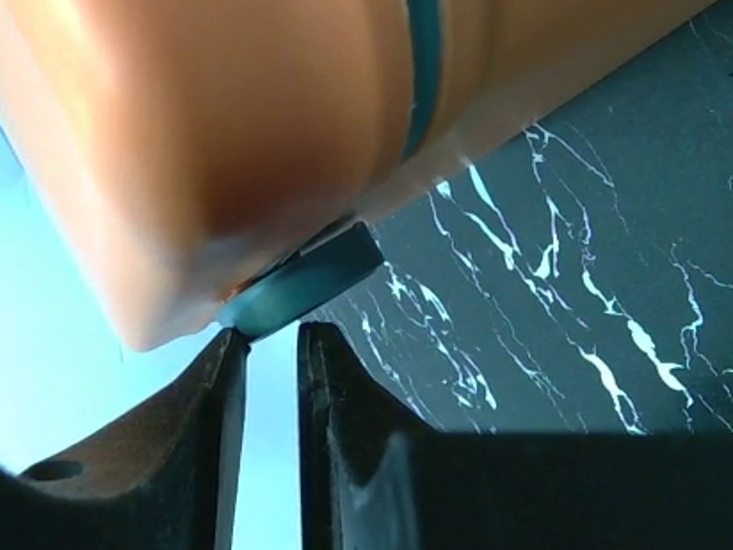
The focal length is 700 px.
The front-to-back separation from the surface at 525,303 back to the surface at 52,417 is 31.0 cm.
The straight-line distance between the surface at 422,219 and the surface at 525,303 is 6.2 cm.
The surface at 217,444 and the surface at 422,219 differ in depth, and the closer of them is the surface at 217,444.
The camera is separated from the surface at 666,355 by 23.6 cm.
